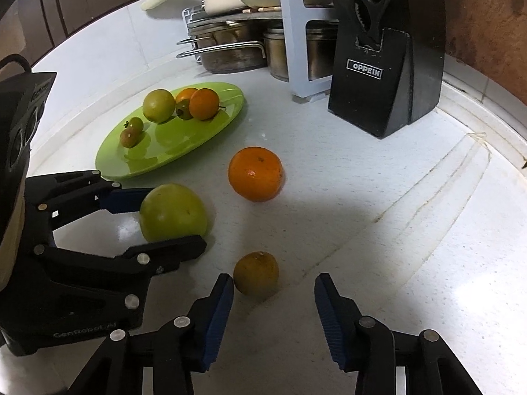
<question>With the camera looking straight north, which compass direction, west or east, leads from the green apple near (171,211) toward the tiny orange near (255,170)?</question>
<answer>east</answer>
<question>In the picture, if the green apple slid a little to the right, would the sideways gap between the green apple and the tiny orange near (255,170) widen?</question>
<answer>no</answer>
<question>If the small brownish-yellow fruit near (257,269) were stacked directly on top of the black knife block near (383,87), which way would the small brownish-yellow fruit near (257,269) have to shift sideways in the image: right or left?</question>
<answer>right</answer>
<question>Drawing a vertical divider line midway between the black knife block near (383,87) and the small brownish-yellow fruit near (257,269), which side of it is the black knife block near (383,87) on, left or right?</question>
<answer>right</answer>
